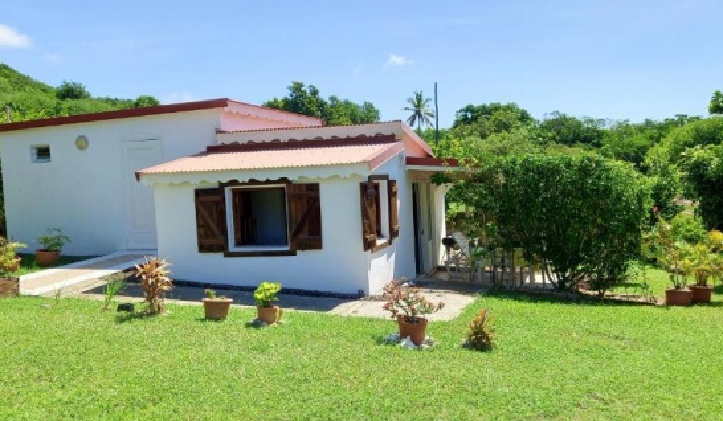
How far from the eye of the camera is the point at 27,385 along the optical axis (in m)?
6.35

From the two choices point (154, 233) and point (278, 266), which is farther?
point (154, 233)

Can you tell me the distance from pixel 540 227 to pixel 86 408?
33.8 feet

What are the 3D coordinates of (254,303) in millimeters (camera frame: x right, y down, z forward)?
(-2153, 1887, 11578)

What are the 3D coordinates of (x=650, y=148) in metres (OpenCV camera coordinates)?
(39.75, -8.46, 78.13)

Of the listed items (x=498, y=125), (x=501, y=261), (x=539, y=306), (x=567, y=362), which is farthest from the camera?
(x=498, y=125)

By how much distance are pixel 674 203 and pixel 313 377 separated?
20815 mm

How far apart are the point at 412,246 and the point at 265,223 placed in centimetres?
419

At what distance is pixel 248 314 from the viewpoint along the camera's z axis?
403 inches

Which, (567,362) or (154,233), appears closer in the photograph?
(567,362)

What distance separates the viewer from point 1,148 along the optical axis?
60.1 ft

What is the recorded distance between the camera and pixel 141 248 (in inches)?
660

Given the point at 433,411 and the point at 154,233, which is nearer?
the point at 433,411

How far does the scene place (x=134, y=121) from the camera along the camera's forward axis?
655 inches

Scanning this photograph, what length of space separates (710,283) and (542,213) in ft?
21.5

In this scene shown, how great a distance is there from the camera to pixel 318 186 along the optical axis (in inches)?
481

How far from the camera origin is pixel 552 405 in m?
5.94

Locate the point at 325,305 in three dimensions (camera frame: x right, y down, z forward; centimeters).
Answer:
(-73, 190, 1148)

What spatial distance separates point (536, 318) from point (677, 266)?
4756mm

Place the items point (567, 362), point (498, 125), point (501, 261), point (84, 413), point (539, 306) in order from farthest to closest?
point (498, 125)
point (501, 261)
point (539, 306)
point (567, 362)
point (84, 413)

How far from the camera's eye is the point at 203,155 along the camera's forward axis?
49.1 feet

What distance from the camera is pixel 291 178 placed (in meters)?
12.1

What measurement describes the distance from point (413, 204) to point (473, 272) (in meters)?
2.74
